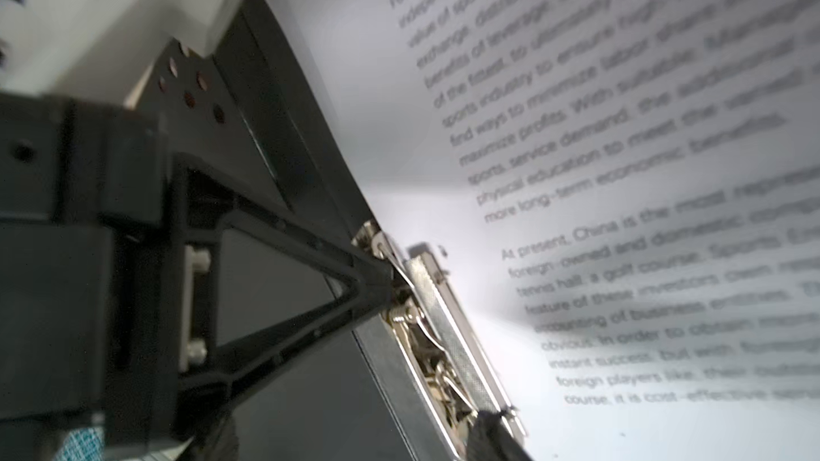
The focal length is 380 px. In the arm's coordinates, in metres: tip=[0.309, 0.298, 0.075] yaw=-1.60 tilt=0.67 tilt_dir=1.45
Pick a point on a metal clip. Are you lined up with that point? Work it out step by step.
Metal clip: at (451, 344)
Spot straight below the gripper: (445, 323)
Error right in the image ≈ 0.002 m
Error up in the image ≈ -0.007 m
Image right, in the arm's axes = (cos(yaw), sin(yaw)) = (cos(-1.60), sin(-1.60)) = (-0.029, -1.000)
Image up, in the arm's axes = (-sin(yaw), cos(yaw)) = (1.000, -0.029)
Move = error right × image right + error up × image up = 0.002 × (-0.029, -1.000) + (-0.007) × (1.000, -0.029) = (-0.007, -0.002) m
Target = tip + move = (0.309, 0.298) + (-0.007, -0.002) = (0.302, 0.296) m
Length of the move = √((-0.007)² + (-0.002)²) = 0.007 m
Lined up (within 0.02 m)? 0.007 < 0.02, so yes
